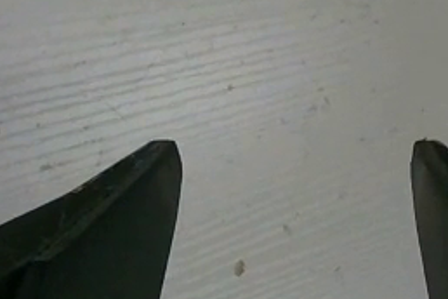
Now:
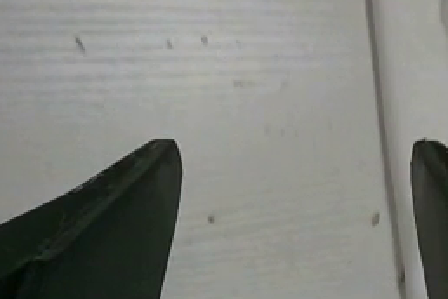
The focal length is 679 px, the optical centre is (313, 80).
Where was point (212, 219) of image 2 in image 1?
out of view
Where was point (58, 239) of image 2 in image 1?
on the gripper
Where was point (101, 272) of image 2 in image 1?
on the gripper
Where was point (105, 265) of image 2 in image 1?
on the gripper
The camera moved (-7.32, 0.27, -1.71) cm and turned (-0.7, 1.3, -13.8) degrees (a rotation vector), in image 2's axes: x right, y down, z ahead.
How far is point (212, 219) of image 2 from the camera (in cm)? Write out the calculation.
Same point in image 1: out of view, so can't triangulate
Depth by eye ≈ 23.6 cm
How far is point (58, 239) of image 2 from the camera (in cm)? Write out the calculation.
Same point in image 1: it moves with the camera, so can't triangulate
Depth by eye ≈ 9.0 cm
